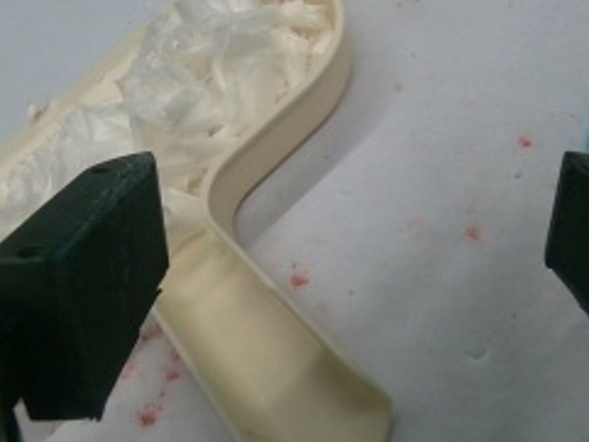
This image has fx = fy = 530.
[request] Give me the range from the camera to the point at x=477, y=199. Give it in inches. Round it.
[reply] 5in from the camera.
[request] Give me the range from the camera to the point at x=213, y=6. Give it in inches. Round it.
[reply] 6in from the camera.
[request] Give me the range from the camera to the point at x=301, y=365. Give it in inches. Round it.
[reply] 5in from the camera.
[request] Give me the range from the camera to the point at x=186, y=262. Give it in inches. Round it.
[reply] 6in from the camera.
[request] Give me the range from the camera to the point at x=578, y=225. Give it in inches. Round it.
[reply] 3in from the camera.
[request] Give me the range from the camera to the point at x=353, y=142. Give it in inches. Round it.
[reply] 6in from the camera.
